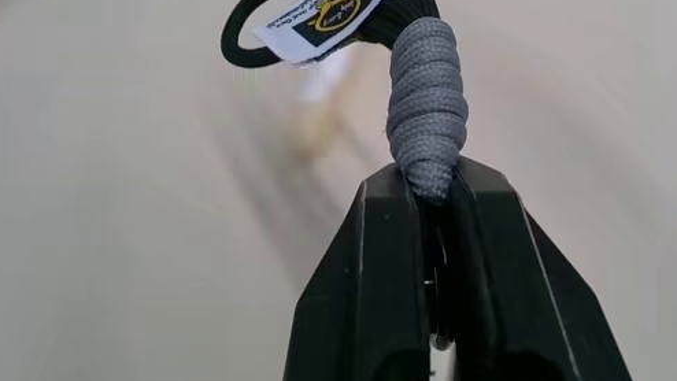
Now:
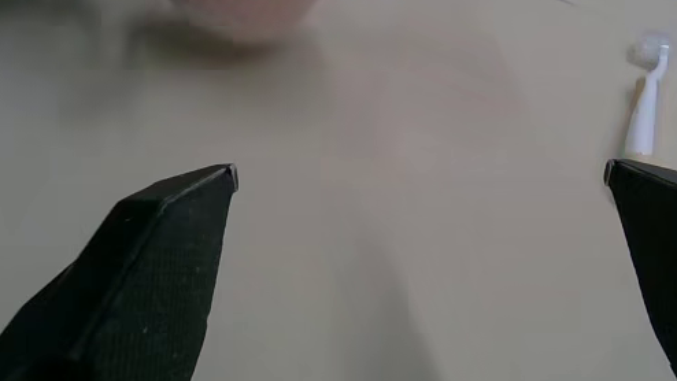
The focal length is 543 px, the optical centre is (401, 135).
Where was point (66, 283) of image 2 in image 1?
on the gripper
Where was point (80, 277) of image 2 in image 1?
on the gripper
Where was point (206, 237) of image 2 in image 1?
on the gripper
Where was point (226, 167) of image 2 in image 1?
on the gripper
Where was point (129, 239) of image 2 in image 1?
on the gripper
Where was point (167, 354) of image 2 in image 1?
on the gripper
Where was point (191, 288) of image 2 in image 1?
on the gripper
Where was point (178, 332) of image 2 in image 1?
on the gripper
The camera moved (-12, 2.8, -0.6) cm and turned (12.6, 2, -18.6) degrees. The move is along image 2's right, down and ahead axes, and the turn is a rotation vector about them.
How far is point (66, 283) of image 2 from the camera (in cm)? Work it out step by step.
In image 1: it moves with the camera, so can't triangulate
Estimated depth ≈ 6.2 cm
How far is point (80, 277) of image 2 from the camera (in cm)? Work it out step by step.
In image 1: it moves with the camera, so can't triangulate
Estimated depth ≈ 6.2 cm
